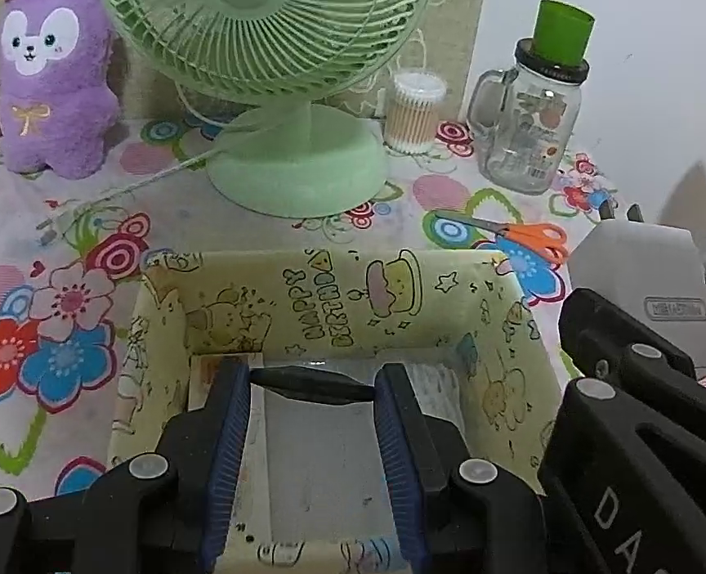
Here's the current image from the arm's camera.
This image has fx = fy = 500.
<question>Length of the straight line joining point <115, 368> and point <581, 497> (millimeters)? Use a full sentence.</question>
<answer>The straight-line distance between point <115, 368> and point <581, 497> is 310 mm.</answer>
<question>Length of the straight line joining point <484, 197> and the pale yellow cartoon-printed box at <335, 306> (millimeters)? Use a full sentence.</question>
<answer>The straight-line distance between point <484, 197> and the pale yellow cartoon-printed box at <335, 306> is 255 mm.</answer>
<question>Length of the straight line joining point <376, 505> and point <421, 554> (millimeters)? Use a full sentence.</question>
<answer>The straight-line distance between point <376, 505> and point <421, 554> is 213 mm.</answer>
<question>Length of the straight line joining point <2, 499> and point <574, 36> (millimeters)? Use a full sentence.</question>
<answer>The straight-line distance between point <2, 499> and point <574, 36> is 466 mm.</answer>
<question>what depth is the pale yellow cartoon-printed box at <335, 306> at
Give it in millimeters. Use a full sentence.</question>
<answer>The distance from the camera to the pale yellow cartoon-printed box at <335, 306> is 281 mm.</answer>
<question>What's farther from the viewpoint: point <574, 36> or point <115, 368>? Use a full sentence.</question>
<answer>Of point <574, 36> and point <115, 368>, the more remote from the camera is point <574, 36>.</answer>
